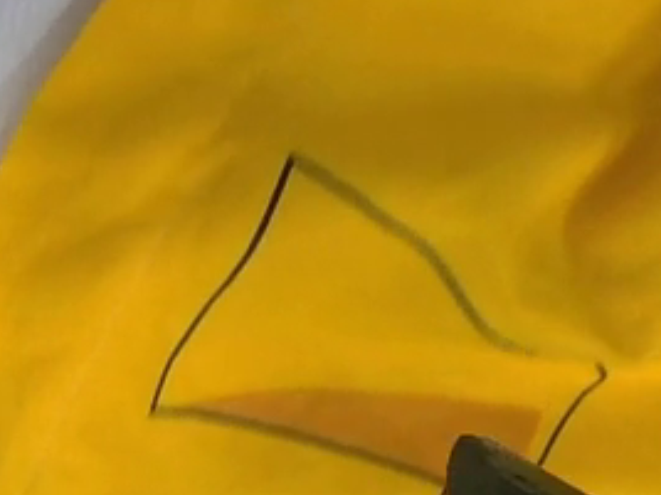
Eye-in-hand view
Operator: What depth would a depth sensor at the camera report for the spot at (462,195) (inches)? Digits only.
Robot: 11.0
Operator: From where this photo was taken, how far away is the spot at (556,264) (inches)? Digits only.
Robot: 11.6
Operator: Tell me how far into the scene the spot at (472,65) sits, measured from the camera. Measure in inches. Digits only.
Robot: 10.3
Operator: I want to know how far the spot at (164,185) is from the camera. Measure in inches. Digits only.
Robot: 9.6
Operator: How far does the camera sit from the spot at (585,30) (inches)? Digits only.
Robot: 10.7
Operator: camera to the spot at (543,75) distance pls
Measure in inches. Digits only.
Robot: 10.7
